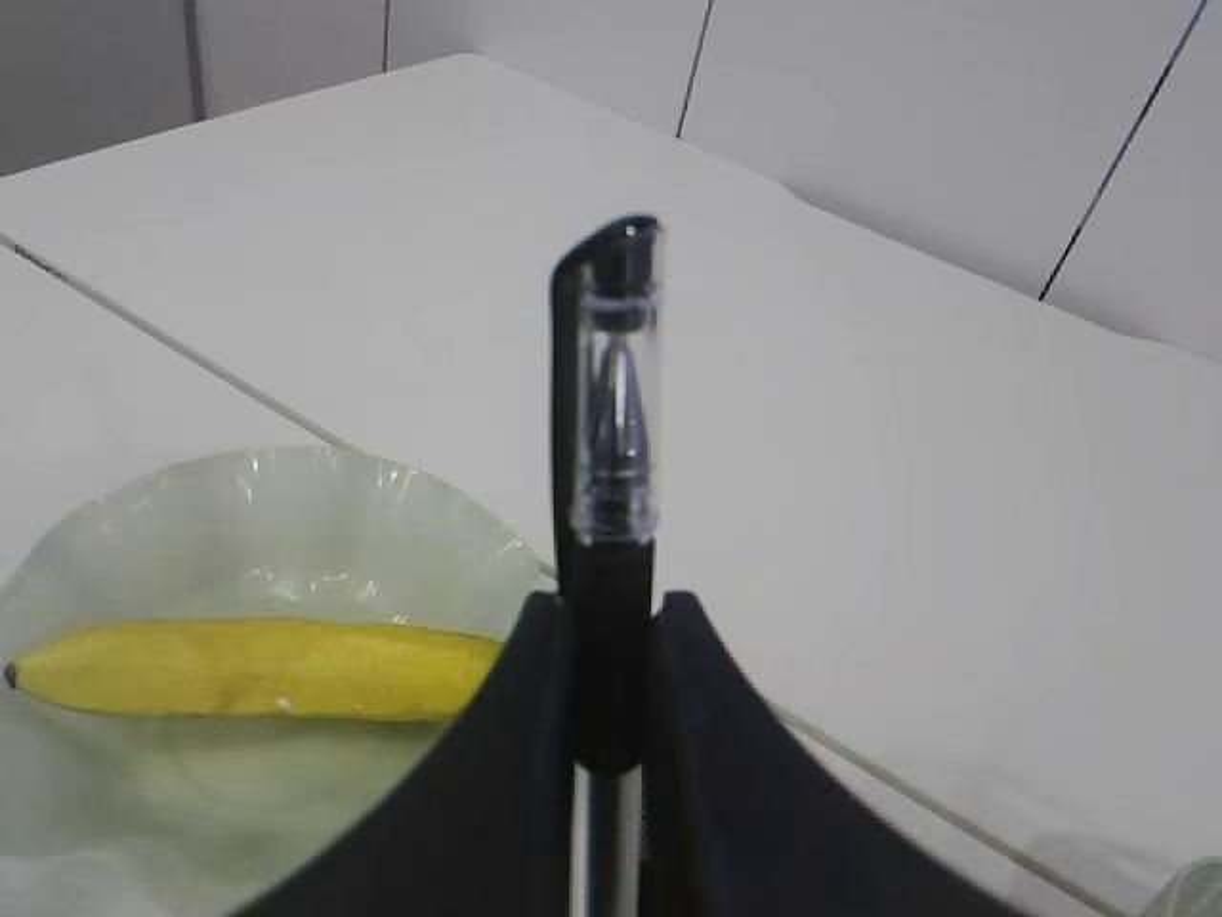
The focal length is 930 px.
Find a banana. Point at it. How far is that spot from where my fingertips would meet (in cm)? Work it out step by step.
Where the fingertips would meet: at (605, 618), depth ≈ 12.1 cm
Banana: at (249, 667), depth ≈ 37.3 cm
Forward = object depth - fingertip depth = 37.3 - 12.1 = 25.2 cm
Right of the fingertips ≈ -14.3 cm
Down from the fingertips ≈ 7.2 cm
Distance = √(forward² + right² + down²) = √(25.2² + (-14.3)² + 7.2²) = 29.9 cm
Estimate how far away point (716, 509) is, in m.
0.56
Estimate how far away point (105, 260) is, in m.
0.64
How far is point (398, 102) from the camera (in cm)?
95.2
